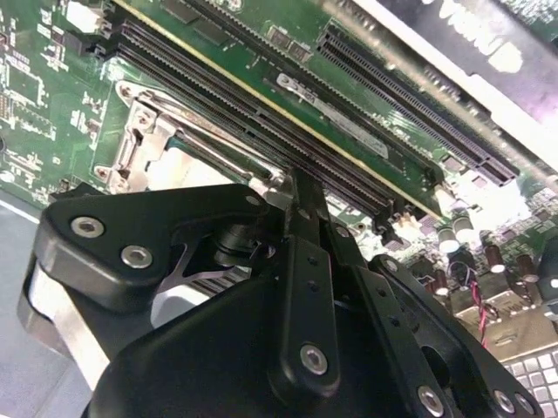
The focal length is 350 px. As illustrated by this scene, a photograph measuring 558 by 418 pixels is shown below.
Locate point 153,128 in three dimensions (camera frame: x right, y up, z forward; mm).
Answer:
(-57, 35, 156)

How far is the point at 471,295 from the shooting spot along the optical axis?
0.582 feet

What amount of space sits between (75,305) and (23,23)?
0.14 m

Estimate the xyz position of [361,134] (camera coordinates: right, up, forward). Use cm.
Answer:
(3.0, 2.6, 12.5)

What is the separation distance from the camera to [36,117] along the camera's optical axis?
0.17 meters

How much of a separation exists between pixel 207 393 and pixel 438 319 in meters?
0.07

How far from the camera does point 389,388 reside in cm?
6.9

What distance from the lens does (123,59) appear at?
13.7 centimetres

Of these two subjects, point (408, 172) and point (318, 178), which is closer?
point (408, 172)

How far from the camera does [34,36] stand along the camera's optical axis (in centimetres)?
14.4

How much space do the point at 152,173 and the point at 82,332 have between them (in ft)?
0.37

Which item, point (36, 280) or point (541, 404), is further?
point (541, 404)

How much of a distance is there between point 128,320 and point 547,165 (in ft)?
0.29

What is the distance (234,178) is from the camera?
0.16 meters

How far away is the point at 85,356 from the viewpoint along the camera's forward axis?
0.07 meters

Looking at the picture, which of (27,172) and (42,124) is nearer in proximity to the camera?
(42,124)

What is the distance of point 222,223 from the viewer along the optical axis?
105 millimetres

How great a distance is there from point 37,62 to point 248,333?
6.21 inches

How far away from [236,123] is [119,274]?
0.10m

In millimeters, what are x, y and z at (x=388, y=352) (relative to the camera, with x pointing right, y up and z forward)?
(24, -32, 74)

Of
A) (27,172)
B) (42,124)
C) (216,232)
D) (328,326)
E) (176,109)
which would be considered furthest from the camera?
(27,172)

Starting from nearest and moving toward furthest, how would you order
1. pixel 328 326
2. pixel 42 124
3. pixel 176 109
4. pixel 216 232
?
pixel 328 326 → pixel 216 232 → pixel 176 109 → pixel 42 124

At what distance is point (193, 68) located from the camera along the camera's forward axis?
135mm
